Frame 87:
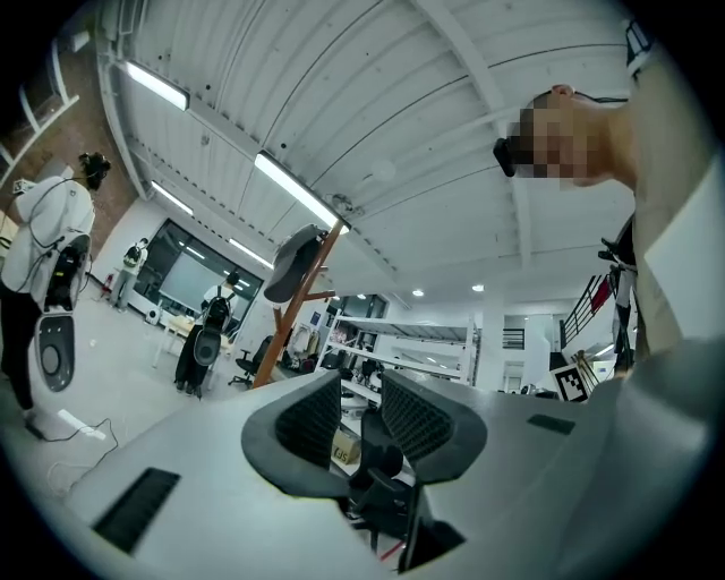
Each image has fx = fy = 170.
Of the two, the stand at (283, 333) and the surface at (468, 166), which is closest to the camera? The stand at (283, 333) is nearer the lens.
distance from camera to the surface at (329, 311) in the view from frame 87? It's 6.35 meters away.
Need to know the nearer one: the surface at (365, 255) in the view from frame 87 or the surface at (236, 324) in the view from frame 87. Looks like the surface at (365, 255) in the view from frame 87.
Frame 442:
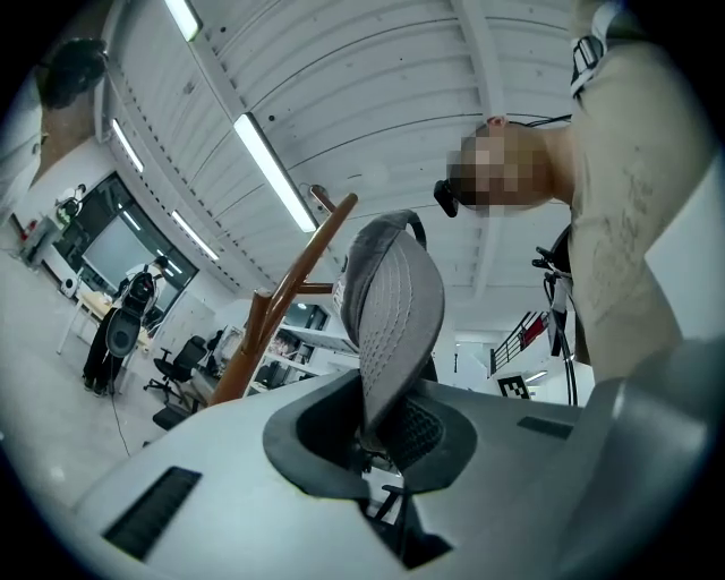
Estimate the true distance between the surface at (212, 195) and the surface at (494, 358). About 9.54 meters.
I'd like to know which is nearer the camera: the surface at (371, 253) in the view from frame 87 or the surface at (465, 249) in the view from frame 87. The surface at (465, 249) in the view from frame 87 is closer to the camera.
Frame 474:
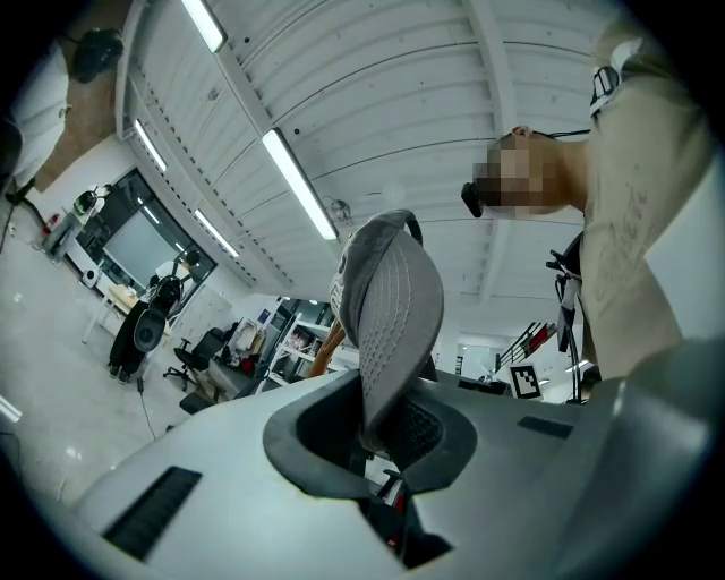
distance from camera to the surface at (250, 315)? 4.75 meters from the camera.
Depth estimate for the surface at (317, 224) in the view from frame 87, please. 2.40 meters, roughly.
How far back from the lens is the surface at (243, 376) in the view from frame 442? It's about 0.16 meters away.
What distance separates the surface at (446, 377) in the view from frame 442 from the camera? I'd estimate 1.58 meters.
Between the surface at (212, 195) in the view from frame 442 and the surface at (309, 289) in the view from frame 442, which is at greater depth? The surface at (212, 195) in the view from frame 442.
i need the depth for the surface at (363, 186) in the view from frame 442 I'd estimate 1.47 meters.
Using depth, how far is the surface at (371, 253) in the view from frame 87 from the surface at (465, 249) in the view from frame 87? Just about 1.30 meters.
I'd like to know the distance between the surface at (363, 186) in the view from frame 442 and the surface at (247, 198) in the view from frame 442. 1.57 meters or so.
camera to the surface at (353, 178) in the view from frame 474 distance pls Somewhere near 1.53 meters.
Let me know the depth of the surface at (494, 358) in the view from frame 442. Roughly 5.67 meters.
